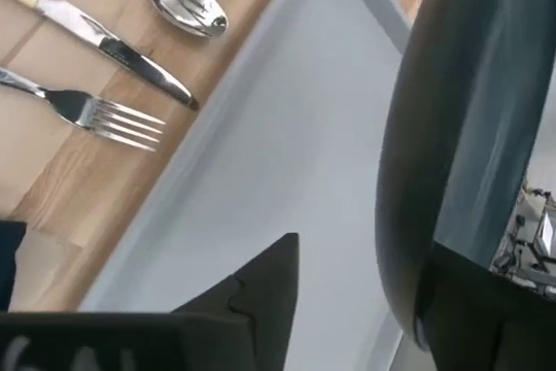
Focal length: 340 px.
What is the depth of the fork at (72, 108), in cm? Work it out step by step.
True size ≈ 2.1 cm
Edges: (68, 121), (78, 90)
Size in the image = √((78 - 68)² + (121 - 90)²) = 33 px
Depth = focal length · true size / size in the image = 340 · 2.1 / 33 = 21.6 cm
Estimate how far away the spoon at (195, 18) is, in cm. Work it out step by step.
True size ≈ 4.3 cm
Edges: (167, 18), (227, 18)
Size in the image = 227 - 167 = 60 px
Depth = focal length · true size / size in the image = 340 · 4.3 / 60 = 24.4 cm
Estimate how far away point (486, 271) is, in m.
0.078
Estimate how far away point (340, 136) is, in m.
0.361
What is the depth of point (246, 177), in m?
0.295
